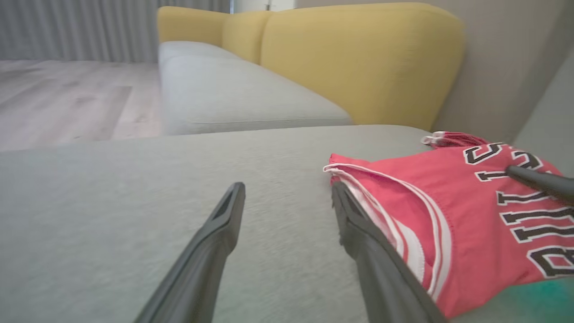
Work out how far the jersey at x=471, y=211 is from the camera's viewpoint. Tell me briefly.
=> Estimated at 18 cm.
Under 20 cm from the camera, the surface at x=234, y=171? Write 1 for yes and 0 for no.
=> 0
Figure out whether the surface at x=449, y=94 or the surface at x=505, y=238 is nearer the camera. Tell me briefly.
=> The surface at x=505, y=238, by the look of it.
